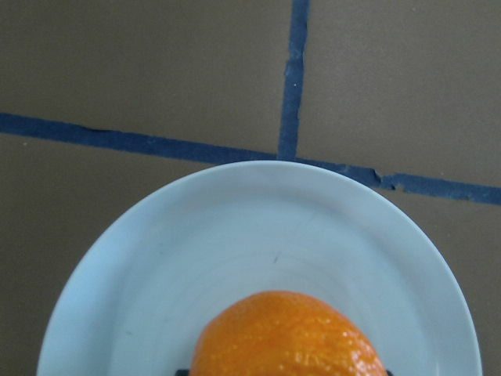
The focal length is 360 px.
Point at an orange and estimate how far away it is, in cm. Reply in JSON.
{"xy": [290, 338], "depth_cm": 12.9}
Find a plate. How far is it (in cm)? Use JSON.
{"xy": [156, 251], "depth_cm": 16.5}
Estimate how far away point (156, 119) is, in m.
0.18
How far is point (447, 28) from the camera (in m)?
0.20
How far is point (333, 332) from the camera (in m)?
0.14
